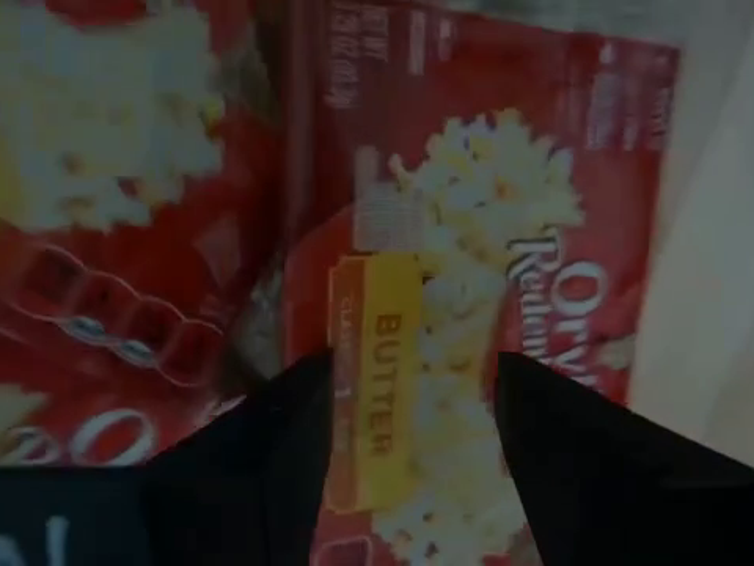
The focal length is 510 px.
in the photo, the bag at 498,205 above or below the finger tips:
Above.
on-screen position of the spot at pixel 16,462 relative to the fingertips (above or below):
Below.
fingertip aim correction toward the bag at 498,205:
Right 2.0 centimetres, up 3.2 centimetres.
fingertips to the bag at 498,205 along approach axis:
2.9 centimetres.
